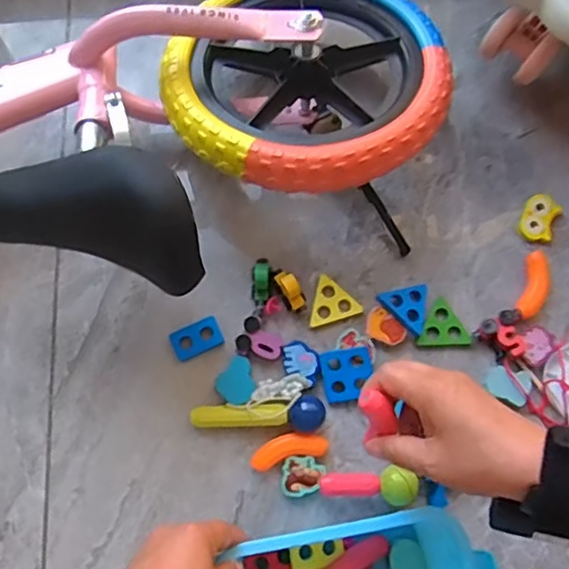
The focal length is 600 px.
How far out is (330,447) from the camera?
552 mm

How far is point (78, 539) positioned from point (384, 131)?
43.8cm

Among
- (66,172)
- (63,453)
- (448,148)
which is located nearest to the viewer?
(66,172)

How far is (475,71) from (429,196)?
0.495 feet

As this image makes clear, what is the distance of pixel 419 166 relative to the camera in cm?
61.3

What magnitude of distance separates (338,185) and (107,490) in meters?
0.339

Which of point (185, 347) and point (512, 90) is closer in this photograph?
point (185, 347)

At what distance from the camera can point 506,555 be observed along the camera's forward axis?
534 millimetres

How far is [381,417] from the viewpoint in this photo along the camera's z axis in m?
0.403

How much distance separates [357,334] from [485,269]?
146mm

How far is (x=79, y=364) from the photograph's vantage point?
565 mm

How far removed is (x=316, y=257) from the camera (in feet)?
1.934

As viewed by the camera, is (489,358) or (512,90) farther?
(512,90)

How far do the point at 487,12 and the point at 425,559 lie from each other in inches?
22.68

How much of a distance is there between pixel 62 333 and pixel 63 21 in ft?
1.135

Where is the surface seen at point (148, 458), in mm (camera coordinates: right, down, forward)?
(-124, 158, 546)

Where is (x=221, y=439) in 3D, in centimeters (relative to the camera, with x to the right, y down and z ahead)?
(-5.8, 14.2, 55.1)

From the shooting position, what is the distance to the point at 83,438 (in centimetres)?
55.0

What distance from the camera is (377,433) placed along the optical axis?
0.409 m

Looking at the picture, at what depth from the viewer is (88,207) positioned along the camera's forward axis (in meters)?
0.431

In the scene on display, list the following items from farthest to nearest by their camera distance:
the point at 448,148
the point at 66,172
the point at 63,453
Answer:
the point at 448,148
the point at 63,453
the point at 66,172

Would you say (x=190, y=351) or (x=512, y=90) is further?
(x=512, y=90)

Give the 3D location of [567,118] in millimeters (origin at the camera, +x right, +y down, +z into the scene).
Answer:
(305, -180, 647)
